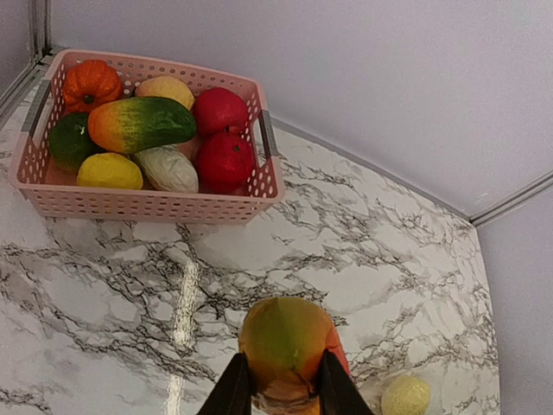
Input: Estimate the camera's range to the marble table at pixel x=389, y=251. Report lengths in inches.
Output: 20 inches.
Input: Give me the direct distance from pixel x=108, y=55 to the marble table at pixel x=389, y=251. Report lengths in inches.
Output: Roughly 22 inches.
Input: Could you figure out which of the toy mango at pixel x=285, y=333 and pixel x=471, y=80 is farther away?
Output: Pixel x=471, y=80, it's more distant.
Input: What distance separates pixel x=322, y=112 from the camera? Report lengths in inches.
Output: I'd say 20 inches.
Input: How far off is pixel x=221, y=193 from whoever took this picture? Report lengths in inches.
Output: Approximately 14 inches.
